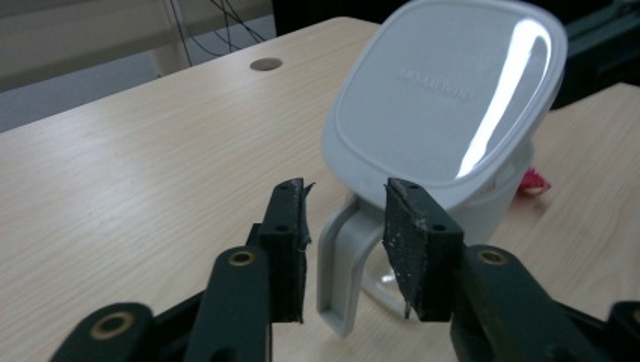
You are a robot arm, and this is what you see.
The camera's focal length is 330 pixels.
Prompt: I'd like the distance from the camera to the point at (89, 193). Tell me briefly.
Response: Roughly 28.5 cm from the viewpoint.

Prompt: the depth at the point at (44, 346)? Tell me briefly.
Response: Depth: 18.9 cm.

Prompt: Could you figure out which of the point at (545, 169) and the point at (346, 216) is farther away? Tell me briefly.
Response: The point at (545, 169) is further.

Prompt: What's the camera's distance to the point at (358, 240)? Tell me briefly.
Response: Looks like 13.1 cm.

Prompt: Tell me which of the point at (258, 273) and the point at (0, 255) sits nearer to the lens. Tell me briefly.
Response: The point at (258, 273), it seems.

Prompt: What's the spatial distance between the point at (358, 240) and the point at (89, 193)? Tell me briefly.
Response: That's roughly 26.6 cm.

Prompt: Tell me the distance between the point at (44, 346) and the point at (545, 169). Tell me briefly.
Response: ~38.7 cm

